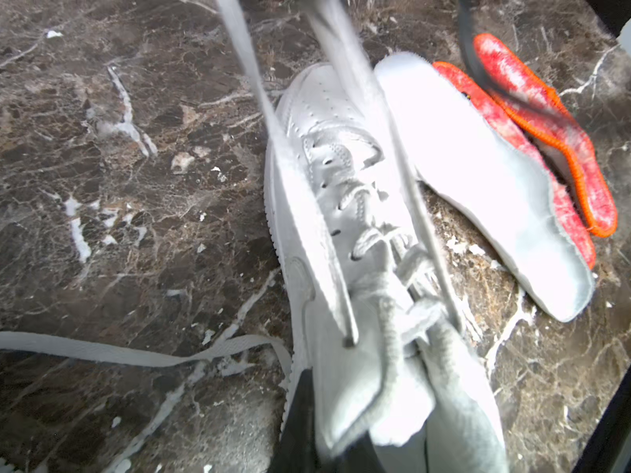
1. Seen from the camera, which is farther off, point (82, 375) or point (135, 73)?
point (135, 73)
2. From the camera, how far is point (304, 441)? Report lengths in inches.
2.5
3. What's the z-distance of point (273, 342) from the camera? Report lengths in inches.
6.7
